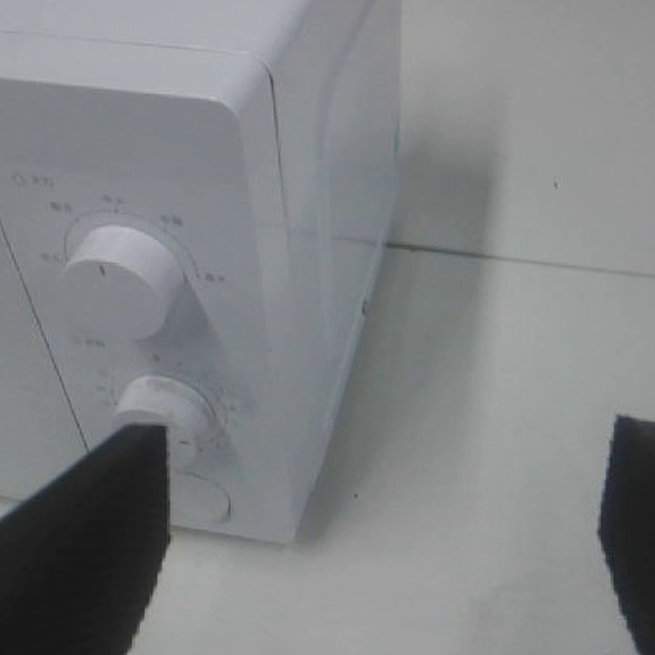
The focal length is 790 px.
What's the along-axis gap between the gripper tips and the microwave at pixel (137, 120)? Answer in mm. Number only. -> 141
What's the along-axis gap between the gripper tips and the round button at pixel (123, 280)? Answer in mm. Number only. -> 142
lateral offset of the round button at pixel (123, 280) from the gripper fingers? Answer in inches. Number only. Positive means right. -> -3.3
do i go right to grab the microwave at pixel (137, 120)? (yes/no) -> No
